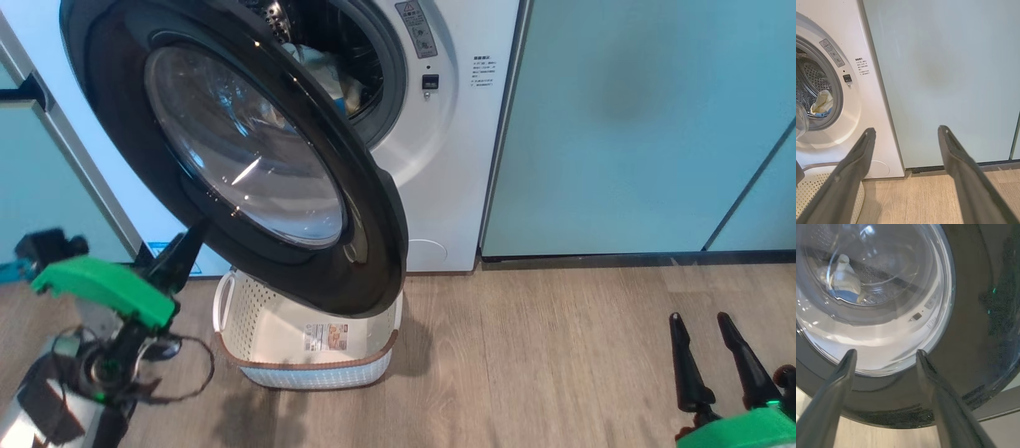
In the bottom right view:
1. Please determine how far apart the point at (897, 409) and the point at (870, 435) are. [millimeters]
515
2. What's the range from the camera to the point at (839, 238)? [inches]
10.7
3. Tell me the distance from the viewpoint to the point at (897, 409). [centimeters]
27.3
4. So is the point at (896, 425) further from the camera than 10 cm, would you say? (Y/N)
Y
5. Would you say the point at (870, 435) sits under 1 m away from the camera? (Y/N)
Y
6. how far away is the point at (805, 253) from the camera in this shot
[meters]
0.271
